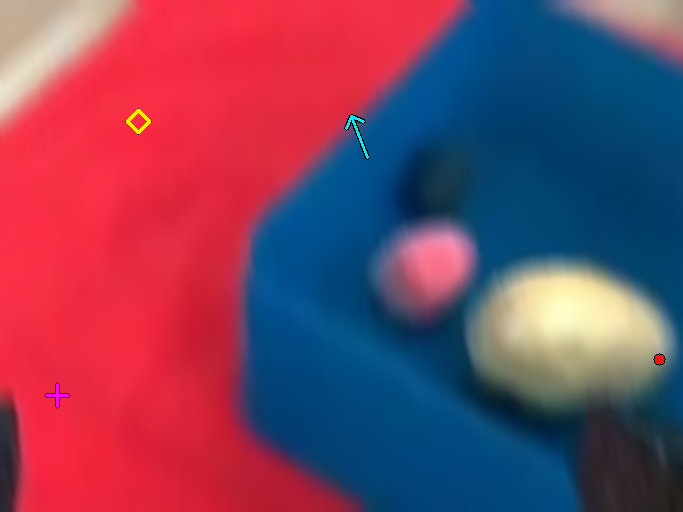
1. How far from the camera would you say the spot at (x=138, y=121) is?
approximately 33.4cm
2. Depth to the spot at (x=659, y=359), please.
approximately 28.4cm
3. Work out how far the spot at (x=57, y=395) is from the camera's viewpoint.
approximately 24.2cm
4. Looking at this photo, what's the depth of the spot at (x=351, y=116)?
approximately 37.2cm
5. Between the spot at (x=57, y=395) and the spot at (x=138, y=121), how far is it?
approximately 12.8cm
